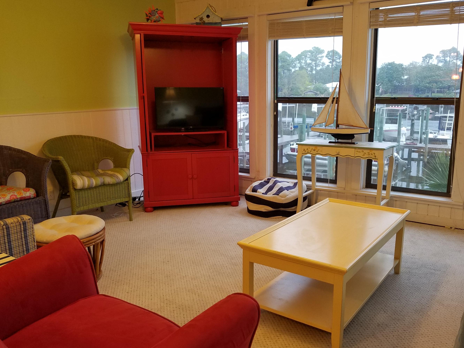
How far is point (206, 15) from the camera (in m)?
3.967
